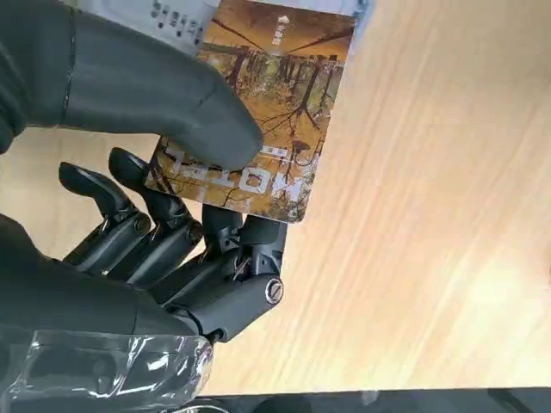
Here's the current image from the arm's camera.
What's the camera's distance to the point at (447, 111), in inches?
10.1 in.
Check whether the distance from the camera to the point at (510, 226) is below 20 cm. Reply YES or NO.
NO.
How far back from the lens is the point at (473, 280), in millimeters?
338 mm.
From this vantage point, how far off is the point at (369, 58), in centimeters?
22.1 cm.
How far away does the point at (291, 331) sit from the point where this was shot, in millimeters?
277 mm.
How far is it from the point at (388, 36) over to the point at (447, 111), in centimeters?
7.1 cm.
